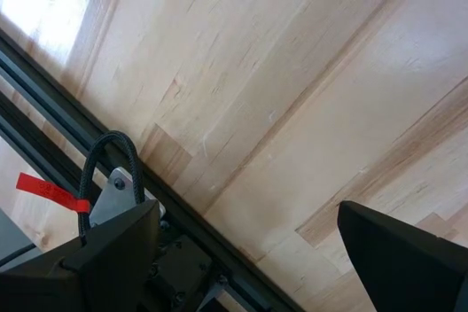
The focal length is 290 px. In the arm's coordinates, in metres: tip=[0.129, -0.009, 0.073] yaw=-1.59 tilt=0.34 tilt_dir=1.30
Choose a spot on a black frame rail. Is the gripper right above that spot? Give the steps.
Black frame rail: pixel (252, 288)
Spot straight below the gripper: (283, 158)
Offset right in the image ≈ -0.015 m
Offset up in the image ≈ -0.094 m
Image right, in the arm's axes = (cos(yaw), sin(yaw)) = (cos(-1.59), sin(-1.59)) = (-0.019, -1.000)
Image up, in the arm's axes = (-sin(yaw), cos(yaw)) = (1.000, -0.019)
Move = offset right × image right + offset up × image up = -0.015 × (-0.019, -1.000) + (-0.094) × (1.000, -0.019) = (-0.094, 0.017) m
New position = tip + move = (0.129, -0.009) + (-0.094, 0.017) = (0.035, 0.008) m
Length of the move = √((-0.094)² + 0.017²) = 0.096 m
Lined up (within 0.02 m)? 0.096 ≥ 0.02, so no
